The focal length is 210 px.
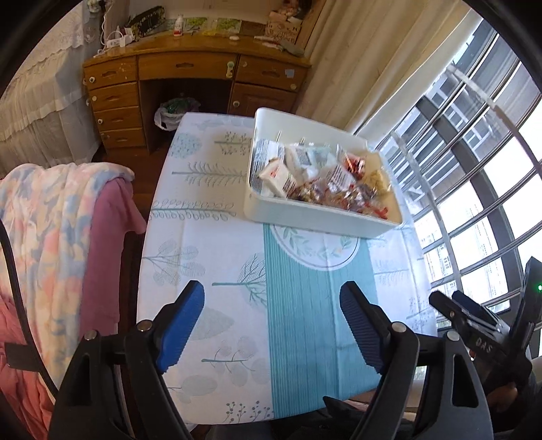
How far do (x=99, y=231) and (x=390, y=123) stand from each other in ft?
2.957

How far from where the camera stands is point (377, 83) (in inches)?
15.98

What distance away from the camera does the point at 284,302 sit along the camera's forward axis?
322mm

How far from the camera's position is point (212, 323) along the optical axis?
279mm

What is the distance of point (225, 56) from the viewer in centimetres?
68.0

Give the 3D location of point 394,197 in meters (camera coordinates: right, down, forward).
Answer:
(0.270, -0.070, 0.389)

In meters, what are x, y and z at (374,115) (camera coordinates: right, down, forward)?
(0.304, -0.332, 0.485)

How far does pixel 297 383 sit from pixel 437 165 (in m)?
0.711

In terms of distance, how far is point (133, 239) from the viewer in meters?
0.850

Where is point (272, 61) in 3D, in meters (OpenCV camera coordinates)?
(0.012, -0.776, 0.733)

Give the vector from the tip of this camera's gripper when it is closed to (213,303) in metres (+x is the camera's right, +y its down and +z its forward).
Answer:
(-0.083, 0.076, 0.162)

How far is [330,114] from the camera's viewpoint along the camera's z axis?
59.1 cm

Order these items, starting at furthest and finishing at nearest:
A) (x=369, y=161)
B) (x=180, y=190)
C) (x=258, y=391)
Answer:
1. (x=369, y=161)
2. (x=180, y=190)
3. (x=258, y=391)

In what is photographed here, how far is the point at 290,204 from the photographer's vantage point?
305 mm

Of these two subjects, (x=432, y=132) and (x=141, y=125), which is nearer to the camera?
(x=432, y=132)

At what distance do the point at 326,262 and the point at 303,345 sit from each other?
0.155m

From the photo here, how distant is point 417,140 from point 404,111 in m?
0.160

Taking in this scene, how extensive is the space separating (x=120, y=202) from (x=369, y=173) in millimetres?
717

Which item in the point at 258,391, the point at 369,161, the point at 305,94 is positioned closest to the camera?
the point at 258,391

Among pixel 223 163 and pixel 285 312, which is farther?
pixel 223 163

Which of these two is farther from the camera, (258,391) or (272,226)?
(272,226)

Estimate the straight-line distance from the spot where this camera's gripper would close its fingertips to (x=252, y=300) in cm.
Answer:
19.7

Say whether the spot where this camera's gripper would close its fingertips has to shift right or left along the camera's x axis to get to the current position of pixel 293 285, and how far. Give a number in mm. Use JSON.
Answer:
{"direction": "right", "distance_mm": 40}

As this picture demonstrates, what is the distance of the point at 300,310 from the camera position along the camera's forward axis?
322mm

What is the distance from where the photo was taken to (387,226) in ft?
1.173

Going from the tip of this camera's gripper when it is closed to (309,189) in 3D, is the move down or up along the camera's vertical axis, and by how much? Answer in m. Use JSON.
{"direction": "up", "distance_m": 0.103}

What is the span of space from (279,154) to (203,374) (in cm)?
41.6
